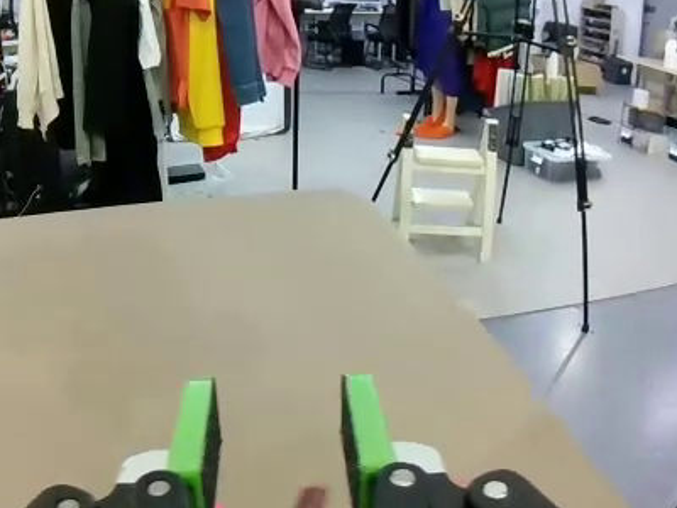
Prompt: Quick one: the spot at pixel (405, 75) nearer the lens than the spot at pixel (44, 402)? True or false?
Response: False.

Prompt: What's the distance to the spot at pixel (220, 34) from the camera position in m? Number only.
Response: 1.6

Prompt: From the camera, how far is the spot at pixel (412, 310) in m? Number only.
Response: 0.6

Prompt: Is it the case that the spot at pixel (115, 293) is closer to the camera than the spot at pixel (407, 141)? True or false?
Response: True.

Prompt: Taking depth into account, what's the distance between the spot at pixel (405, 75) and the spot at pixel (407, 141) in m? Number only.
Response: 3.8

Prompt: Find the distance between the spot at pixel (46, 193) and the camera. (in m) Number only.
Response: 2.8

